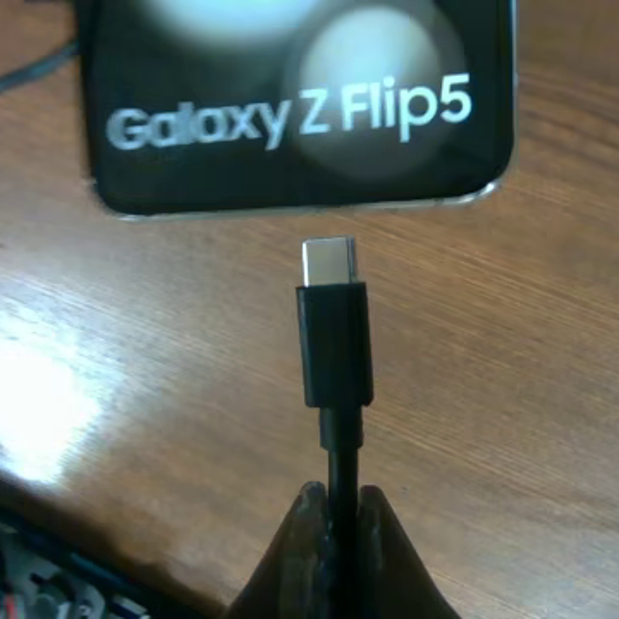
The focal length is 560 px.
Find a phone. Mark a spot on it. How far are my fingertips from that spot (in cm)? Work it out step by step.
Where the fingertips would meet: pixel (347, 513), depth ≈ 9.5 cm
Phone: pixel (272, 104), depth ≈ 8.7 cm
Ahead = object depth − fingertip depth = 8.7 − 9.5 = -0.8 cm
Right of the fingertips ≈ -1.2 cm
Down from the fingertips ≈ -6.7 cm
Straight-line distance = √(ahead² + right² + down²) = √((-0.8)² + (-1.2)² + (-6.7)²) = 6.9 cm
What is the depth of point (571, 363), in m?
0.290
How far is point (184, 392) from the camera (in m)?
0.344
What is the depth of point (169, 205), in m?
0.092
